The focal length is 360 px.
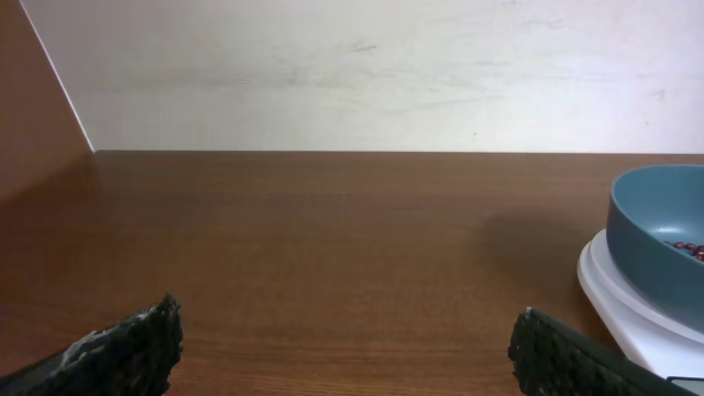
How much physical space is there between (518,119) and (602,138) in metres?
0.143

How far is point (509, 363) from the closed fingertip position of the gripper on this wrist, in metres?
0.228

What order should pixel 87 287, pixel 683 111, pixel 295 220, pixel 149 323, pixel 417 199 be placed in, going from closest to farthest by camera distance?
pixel 149 323, pixel 87 287, pixel 295 220, pixel 417 199, pixel 683 111

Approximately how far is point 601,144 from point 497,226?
314 millimetres

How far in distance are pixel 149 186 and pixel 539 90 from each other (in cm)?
62.0

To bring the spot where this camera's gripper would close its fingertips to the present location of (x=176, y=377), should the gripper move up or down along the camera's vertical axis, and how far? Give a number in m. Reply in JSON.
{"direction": "down", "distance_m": 0.102}

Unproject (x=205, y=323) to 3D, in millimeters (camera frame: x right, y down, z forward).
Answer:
(-129, 110, 311)

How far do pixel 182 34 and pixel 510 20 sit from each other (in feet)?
1.640

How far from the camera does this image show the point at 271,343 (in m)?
0.291

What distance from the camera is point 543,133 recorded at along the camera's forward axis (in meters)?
0.585

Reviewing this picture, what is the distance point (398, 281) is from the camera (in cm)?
34.9

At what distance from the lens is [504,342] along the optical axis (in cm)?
28.4

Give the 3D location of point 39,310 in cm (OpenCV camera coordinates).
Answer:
(-29.3, 10.5, 33.1)

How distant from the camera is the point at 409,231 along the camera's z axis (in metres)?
0.420

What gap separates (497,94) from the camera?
0.561 m

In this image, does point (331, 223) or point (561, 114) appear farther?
point (561, 114)

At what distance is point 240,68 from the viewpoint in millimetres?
579

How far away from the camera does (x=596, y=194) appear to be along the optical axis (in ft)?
1.568

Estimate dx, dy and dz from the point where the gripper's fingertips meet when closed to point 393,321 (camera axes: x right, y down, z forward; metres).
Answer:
(0.036, 0.072, 0.211)

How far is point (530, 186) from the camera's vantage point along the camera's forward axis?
50.2 centimetres

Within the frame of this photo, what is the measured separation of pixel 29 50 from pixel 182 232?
1.447 ft

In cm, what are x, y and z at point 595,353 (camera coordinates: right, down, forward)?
(4.8, 3.0, 6.9)

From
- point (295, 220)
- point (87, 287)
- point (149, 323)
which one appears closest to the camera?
point (149, 323)

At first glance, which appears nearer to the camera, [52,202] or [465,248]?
[465,248]

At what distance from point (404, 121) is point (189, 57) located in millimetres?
366

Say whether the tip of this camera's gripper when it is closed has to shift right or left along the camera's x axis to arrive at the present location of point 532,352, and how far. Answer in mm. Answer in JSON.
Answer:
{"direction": "right", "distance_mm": 46}

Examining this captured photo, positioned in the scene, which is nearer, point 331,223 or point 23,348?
point 23,348
